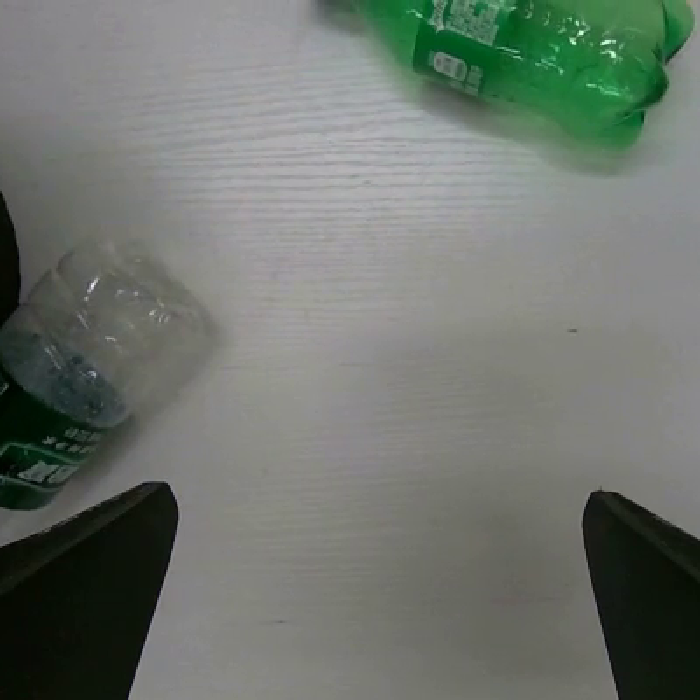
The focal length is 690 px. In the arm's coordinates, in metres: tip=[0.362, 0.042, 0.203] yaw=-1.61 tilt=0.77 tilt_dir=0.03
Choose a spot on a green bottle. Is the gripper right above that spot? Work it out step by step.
Green bottle: pixel (548, 46)
Where the gripper would land: (421, 419)
Gap right in the picture ≈ 0.052 m
Gap up in the picture ≈ 0.153 m
Picture right, in the arm's axes = (cos(yaw), sin(yaw)) = (cos(-1.61), sin(-1.61)) = (-0.039, -0.999)
Picture up, in the arm's axes = (-sin(yaw), cos(yaw)) = (0.999, -0.039)
Move = gap right · picture right + gap up · picture up = 0.052 · (-0.039, -0.999) + 0.153 · (0.999, -0.039) = (0.151, -0.058) m
Goal = tip + move = (0.362, 0.042) + (0.151, -0.058) = (0.513, -0.016) m
Distance to move = √(0.151² + (-0.058)²) = 0.162 m
Lined up (within 0.02 m)? 0.162 ≥ 0.02, so no
